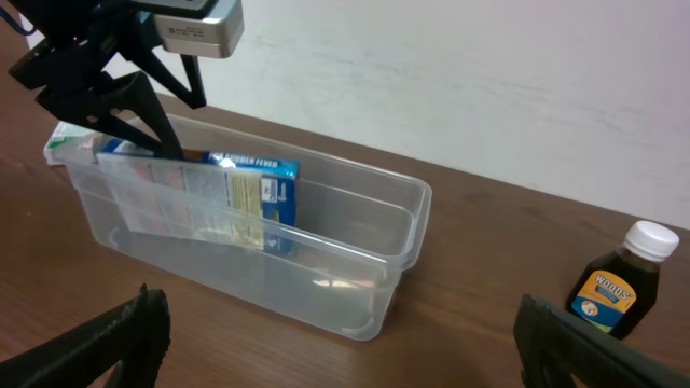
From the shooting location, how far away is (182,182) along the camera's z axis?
0.904 feet

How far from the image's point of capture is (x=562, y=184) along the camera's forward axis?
55.1cm

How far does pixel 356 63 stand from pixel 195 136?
314mm

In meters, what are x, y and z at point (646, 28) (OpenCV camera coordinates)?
(0.378, -0.204, 0.431)

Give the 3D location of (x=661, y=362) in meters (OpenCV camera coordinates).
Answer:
(0.278, 0.148, 0.303)

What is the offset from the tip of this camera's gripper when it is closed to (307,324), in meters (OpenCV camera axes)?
(-0.028, 0.075, 0.194)

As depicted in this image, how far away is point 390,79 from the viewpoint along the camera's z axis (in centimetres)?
56.6

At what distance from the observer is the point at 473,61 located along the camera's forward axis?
513 mm

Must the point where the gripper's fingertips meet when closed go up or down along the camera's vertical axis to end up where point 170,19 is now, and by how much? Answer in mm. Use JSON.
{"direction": "up", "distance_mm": 135}

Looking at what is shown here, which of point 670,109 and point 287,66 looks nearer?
point 670,109

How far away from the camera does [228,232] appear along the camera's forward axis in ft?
0.86

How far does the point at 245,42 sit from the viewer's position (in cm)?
62.5

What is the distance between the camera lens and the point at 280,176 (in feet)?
0.89

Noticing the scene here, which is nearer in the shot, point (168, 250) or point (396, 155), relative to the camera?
point (168, 250)

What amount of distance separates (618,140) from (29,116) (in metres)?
0.90

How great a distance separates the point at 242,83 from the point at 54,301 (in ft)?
1.61

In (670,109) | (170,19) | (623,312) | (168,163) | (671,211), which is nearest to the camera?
(170,19)

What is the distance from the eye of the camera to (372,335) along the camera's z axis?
0.27 m

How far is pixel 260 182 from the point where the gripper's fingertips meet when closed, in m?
0.19

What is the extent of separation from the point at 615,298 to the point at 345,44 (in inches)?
19.01

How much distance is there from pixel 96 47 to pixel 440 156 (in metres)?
0.51

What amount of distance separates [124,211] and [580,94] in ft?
1.88

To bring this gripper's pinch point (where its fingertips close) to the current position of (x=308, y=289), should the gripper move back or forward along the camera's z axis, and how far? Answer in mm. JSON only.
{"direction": "forward", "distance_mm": 162}

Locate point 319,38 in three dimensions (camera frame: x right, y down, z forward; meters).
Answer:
(-0.037, -0.254, 0.575)

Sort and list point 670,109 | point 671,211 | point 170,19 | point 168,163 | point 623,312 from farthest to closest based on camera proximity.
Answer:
point 671,211 > point 670,109 > point 623,312 > point 168,163 > point 170,19

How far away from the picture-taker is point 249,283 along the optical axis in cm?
28.7

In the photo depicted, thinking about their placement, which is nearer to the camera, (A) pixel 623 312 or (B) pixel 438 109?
(A) pixel 623 312
